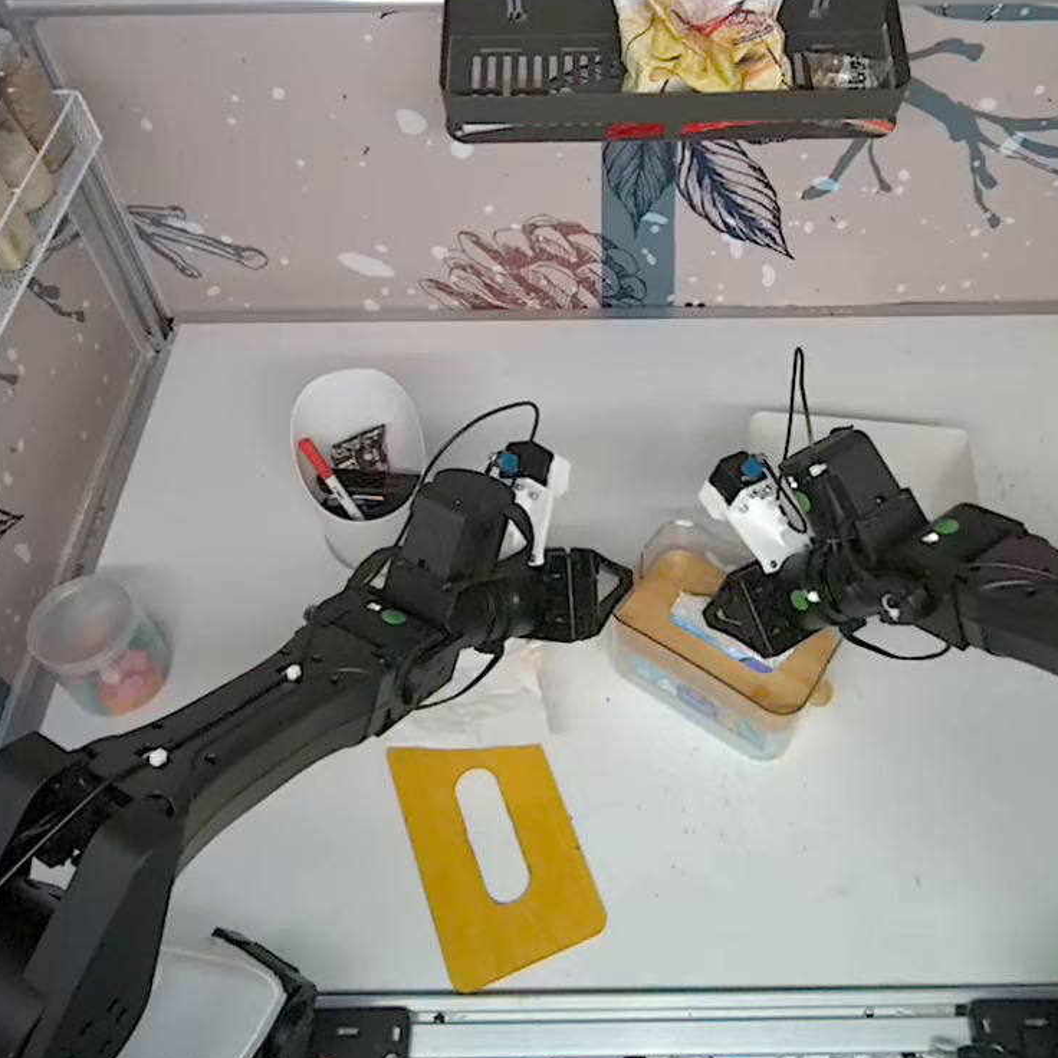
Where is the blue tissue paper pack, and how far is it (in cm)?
(669, 682), 89.7 cm
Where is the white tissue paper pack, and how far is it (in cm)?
(500, 703), 85.4 cm
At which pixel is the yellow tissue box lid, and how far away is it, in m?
(480, 937), 0.802 m
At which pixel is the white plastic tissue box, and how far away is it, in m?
(935, 462), 1.031 m
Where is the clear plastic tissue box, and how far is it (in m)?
(669, 686), 0.901 m
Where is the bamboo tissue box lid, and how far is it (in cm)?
(666, 574), 94.2 cm
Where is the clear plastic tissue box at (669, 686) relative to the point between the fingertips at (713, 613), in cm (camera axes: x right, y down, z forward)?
-3.5, 7.0, 3.3
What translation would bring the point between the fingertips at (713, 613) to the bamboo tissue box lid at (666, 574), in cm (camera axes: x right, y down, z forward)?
-3.5, -2.0, 7.4
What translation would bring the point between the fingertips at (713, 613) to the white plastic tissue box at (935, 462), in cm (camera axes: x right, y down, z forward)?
23.7, -11.6, 16.4
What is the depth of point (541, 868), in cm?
83.8
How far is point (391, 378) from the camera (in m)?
0.948
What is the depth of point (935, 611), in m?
0.634
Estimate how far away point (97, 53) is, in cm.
102.1
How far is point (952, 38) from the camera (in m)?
1.042
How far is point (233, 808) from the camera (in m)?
0.511
